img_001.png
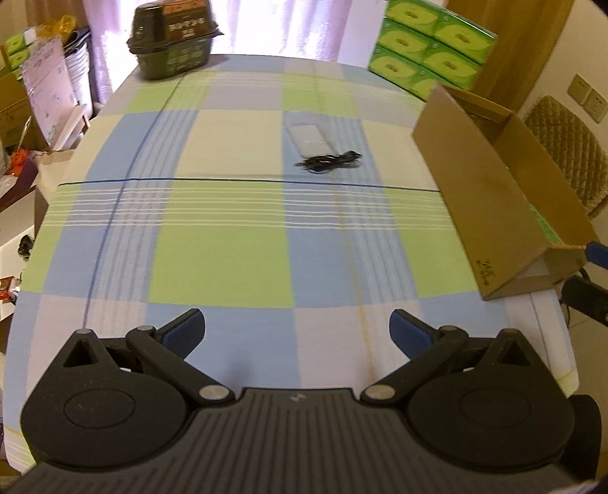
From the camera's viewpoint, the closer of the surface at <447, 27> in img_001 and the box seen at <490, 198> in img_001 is the box seen at <490, 198> in img_001.
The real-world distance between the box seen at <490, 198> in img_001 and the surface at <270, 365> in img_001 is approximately 321 mm.
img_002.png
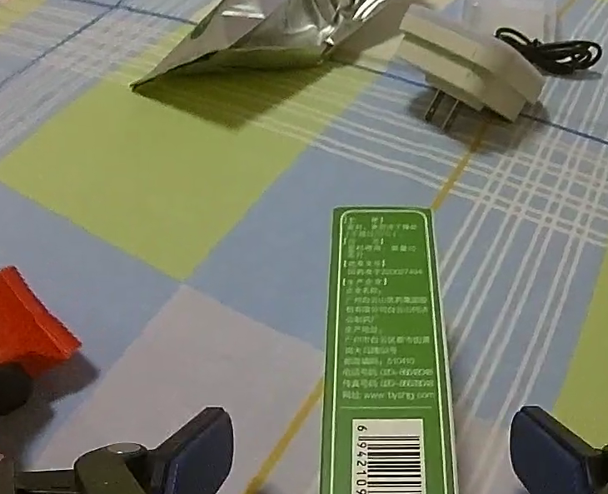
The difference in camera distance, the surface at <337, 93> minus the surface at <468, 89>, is 60 mm.
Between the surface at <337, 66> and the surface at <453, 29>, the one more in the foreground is the surface at <453, 29>.
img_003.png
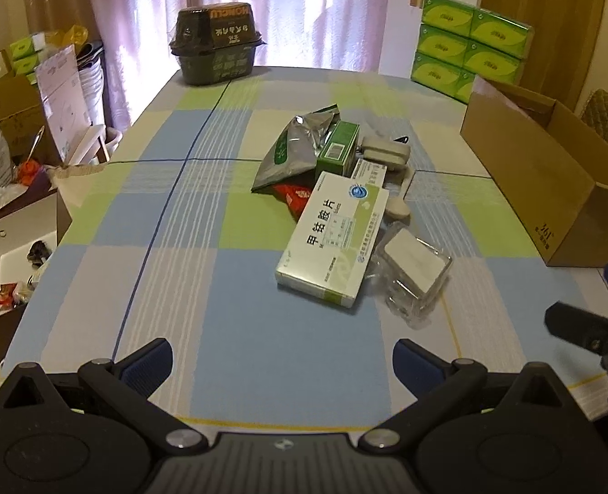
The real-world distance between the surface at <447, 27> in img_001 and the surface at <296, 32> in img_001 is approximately 1066 mm.
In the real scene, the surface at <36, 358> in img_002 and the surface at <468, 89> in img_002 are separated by 209 mm, point to point.
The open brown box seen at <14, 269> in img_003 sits 582 mm from the camera.
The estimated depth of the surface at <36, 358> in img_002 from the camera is 197 mm.
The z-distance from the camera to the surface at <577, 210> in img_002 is 258 mm.
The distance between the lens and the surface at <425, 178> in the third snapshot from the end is 423 mm.
